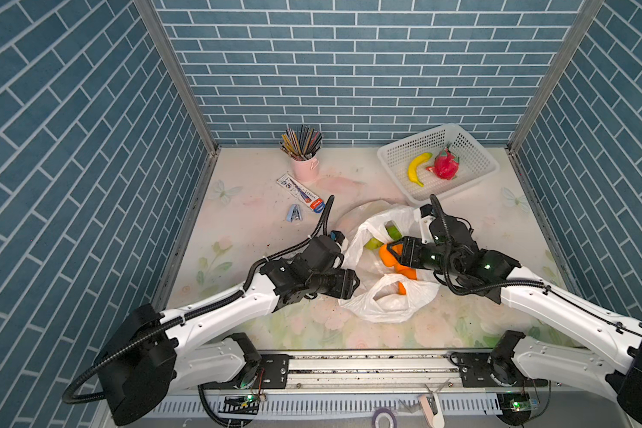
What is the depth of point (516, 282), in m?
0.536
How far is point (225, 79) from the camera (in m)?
1.042
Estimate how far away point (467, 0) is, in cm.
85.7
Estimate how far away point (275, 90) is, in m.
1.083
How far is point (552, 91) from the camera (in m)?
1.050
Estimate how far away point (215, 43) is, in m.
0.945
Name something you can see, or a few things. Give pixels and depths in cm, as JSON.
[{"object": "pink pencil cup", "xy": [306, 171], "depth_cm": 109.1}, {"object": "coloured pencils bunch", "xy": [303, 142], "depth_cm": 107.4}]
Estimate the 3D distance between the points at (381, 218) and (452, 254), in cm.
24.6
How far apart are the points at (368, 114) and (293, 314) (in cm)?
71.0
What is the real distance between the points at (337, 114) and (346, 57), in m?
0.223
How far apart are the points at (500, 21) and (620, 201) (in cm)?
57.0
